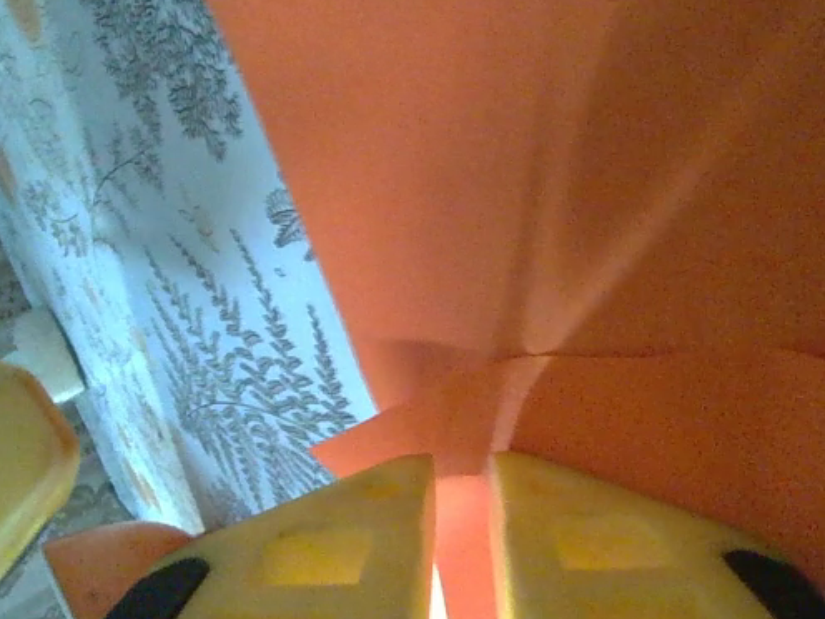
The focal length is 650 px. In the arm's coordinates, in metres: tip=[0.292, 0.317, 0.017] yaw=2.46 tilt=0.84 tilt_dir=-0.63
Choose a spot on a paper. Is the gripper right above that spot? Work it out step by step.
Paper: pixel (586, 89)
Spot straight below the gripper: (473, 479)
Offset right in the picture ≈ 0.013 m
Offset up in the picture ≈ 0.059 m
Picture right, in the arm's axes = (cos(yaw), sin(yaw)) = (cos(2.46), sin(2.46)) = (-0.777, 0.630)
Picture up, in the arm's axes = (-sin(yaw), cos(yaw)) = (-0.630, -0.777)
Move = offset right · picture right + offset up · picture up = 0.013 · (-0.777, 0.630) + 0.059 · (-0.630, -0.777) = (-0.047, -0.038) m
Target = tip + move = (0.292, 0.317) + (-0.047, -0.038) = (0.245, 0.279) m
Distance to move = √((-0.047)² + (-0.038)²) = 0.060 m
Lined up (within 0.02 m)? 0.060 ≥ 0.02, so no
